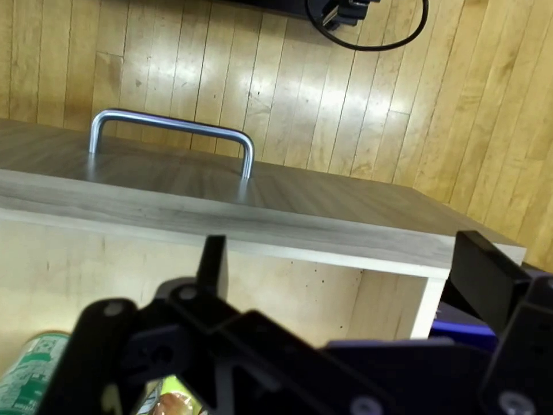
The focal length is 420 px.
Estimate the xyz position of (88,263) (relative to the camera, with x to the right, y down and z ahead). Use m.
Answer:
(-0.158, 0.047, 0.349)

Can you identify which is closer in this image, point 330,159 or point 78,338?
point 78,338

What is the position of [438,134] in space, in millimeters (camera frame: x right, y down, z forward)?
(415, -188, 1106)

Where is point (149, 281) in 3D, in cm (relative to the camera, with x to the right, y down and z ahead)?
(-10.8, 6.3, 35.6)

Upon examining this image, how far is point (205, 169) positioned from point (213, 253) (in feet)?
0.420

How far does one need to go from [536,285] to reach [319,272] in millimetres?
263

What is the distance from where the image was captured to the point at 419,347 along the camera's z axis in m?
0.099

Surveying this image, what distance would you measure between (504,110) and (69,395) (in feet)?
4.070

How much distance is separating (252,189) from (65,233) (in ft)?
0.633

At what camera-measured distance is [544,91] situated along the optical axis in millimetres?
1112

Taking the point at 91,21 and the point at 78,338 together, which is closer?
the point at 78,338

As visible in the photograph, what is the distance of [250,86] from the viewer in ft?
3.321

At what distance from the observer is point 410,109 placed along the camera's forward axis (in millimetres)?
1079

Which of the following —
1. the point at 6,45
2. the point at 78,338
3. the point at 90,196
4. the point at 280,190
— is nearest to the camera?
the point at 78,338

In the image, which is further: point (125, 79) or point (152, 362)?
point (125, 79)

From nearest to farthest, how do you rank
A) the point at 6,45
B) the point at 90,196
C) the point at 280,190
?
the point at 90,196, the point at 280,190, the point at 6,45

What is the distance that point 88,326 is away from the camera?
0.100 metres

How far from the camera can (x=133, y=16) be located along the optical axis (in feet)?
3.043

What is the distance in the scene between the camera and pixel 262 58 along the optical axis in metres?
0.999

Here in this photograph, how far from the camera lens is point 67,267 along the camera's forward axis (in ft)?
1.142

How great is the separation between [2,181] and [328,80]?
0.932 meters

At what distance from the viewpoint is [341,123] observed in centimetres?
106.7

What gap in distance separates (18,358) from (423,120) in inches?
39.91
